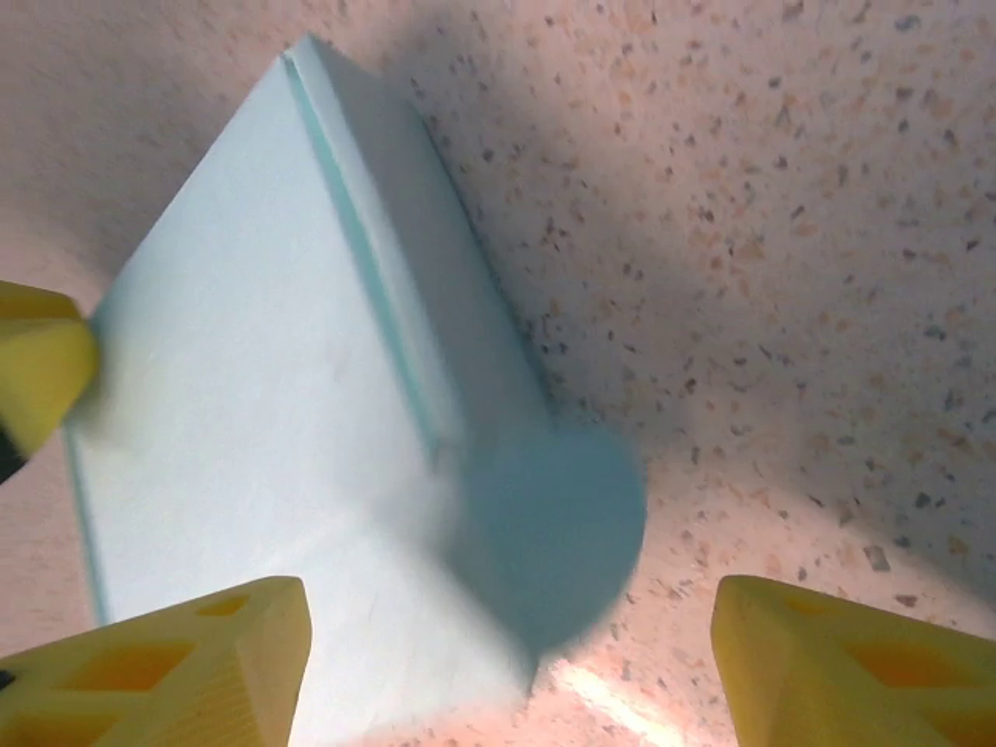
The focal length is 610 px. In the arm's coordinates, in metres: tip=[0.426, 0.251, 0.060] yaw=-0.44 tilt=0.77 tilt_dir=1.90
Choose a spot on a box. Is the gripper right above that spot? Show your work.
Box: at (265, 420)
Going straight down, the gripper lands at: (620, 554)
Offset right in the picture ≈ -0.070 m
Offset up in the picture ≈ 0.029 m
Picture right, in the arm's axes = (cos(yaw), sin(yaw)) = (cos(-0.44), sin(-0.44)) = (0.905, -0.426)
Picture up, in the arm's axes = (-sin(yaw), cos(yaw)) = (0.426, 0.905)
Move = offset right × picture right + offset up × picture up = -0.070 × (0.905, -0.426) + 0.029 × (0.426, 0.905) = (-0.051, 0.056) m
Goal = tip + move = (0.426, 0.251) + (-0.051, 0.056) = (0.375, 0.307) m
Length of the move = √((-0.051)² + 0.056²) = 0.076 m
Lined up (within 0.02 m)? 0.076 ≥ 0.02, so no
